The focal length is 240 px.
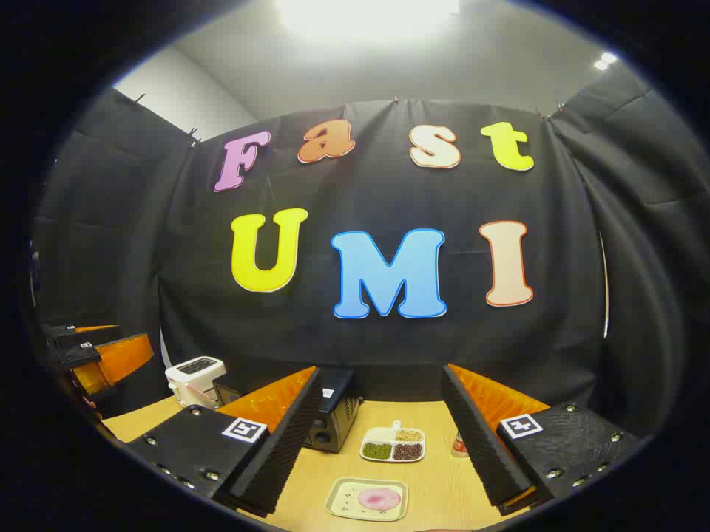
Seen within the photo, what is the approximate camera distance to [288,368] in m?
0.613

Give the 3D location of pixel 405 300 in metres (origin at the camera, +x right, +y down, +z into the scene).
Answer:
(0.143, 0.111, 0.652)

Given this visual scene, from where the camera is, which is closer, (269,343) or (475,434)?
(475,434)

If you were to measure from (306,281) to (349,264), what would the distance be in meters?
0.149

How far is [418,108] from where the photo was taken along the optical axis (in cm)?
71.5

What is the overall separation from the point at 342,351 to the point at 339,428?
0.290 meters

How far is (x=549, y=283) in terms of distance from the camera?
0.554 metres

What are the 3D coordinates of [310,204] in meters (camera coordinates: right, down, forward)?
(-0.149, -0.228, 0.740)

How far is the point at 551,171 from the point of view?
0.569 m

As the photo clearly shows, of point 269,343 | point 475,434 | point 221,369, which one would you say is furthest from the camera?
point 269,343

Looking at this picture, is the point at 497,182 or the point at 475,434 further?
the point at 497,182

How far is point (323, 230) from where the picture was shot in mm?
722

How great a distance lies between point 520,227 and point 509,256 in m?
0.114

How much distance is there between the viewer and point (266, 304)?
74.6 centimetres

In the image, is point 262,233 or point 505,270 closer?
point 505,270

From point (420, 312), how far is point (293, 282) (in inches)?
15.86

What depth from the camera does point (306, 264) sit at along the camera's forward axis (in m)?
0.725

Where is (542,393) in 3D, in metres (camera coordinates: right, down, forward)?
(0.645, 0.513, 0.511)

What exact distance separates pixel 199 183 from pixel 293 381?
1.009m

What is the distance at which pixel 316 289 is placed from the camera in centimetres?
71.4

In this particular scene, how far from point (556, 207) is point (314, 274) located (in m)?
0.854

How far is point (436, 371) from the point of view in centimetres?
62.9

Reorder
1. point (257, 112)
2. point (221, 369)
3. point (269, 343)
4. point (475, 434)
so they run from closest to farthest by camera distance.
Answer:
1. point (475, 434)
2. point (221, 369)
3. point (269, 343)
4. point (257, 112)
